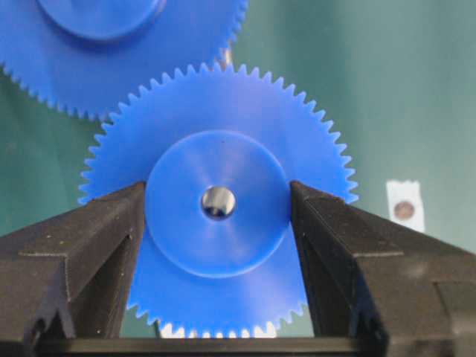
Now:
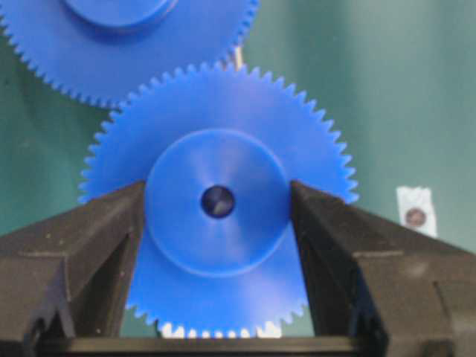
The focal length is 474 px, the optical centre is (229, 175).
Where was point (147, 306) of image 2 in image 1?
moved
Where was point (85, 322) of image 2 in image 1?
on the gripper
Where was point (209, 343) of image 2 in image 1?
on the gripper
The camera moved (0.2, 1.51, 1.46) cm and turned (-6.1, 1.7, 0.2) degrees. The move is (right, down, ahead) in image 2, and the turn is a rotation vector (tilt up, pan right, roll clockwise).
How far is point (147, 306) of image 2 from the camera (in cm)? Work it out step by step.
Match in image 1: it moved, so can't triangulate
Estimated depth ≈ 15.6 cm
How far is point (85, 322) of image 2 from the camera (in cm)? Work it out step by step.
Match in image 1: it moves with the camera, so can't triangulate
Estimated depth ≈ 11.5 cm
